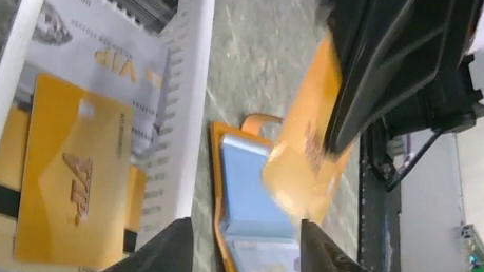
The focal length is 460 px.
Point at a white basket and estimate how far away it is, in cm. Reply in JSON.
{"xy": [171, 167], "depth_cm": 24.7}
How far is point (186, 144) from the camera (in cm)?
24.9
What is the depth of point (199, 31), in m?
0.282
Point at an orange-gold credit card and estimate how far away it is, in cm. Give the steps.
Position in the image: (74, 189)
Edges: (67, 264), (86, 91)
Apparent size = sqrt((86 - 67)^2 + (264 - 91)^2) = 174 px
Physical size ≈ 8.5 cm
Distance = focal length * physical size / apparent size = 460 * 8.5 / 174 = 22.5 cm
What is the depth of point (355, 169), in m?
0.554
